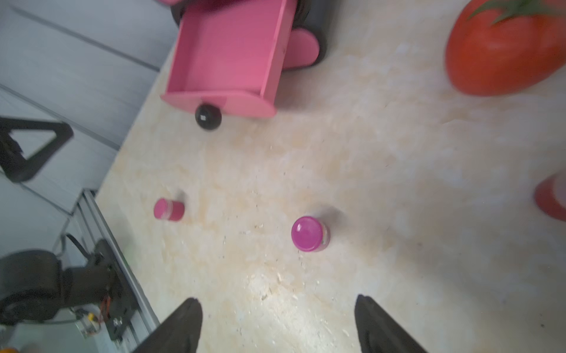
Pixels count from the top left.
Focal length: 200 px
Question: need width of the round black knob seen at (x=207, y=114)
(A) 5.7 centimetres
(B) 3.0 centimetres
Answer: (B)

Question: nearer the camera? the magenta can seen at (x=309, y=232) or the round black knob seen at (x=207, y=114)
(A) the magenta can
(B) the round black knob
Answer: (A)

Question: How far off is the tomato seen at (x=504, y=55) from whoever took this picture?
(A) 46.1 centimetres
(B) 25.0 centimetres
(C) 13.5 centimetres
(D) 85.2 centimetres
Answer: (C)

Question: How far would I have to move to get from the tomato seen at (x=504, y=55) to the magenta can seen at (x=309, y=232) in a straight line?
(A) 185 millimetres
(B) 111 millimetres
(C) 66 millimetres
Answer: (A)

